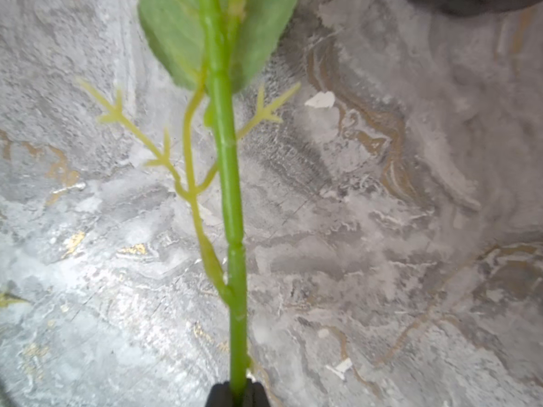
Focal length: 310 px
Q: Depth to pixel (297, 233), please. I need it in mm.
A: 147mm
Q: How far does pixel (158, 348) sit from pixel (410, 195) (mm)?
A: 138mm
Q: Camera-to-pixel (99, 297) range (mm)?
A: 136mm
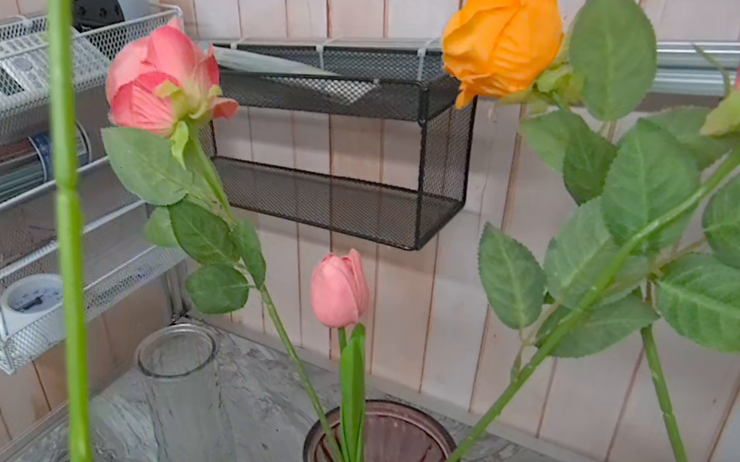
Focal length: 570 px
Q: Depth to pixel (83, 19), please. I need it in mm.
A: 596mm
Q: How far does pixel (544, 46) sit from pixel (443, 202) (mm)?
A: 317mm
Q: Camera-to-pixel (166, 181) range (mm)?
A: 329mm
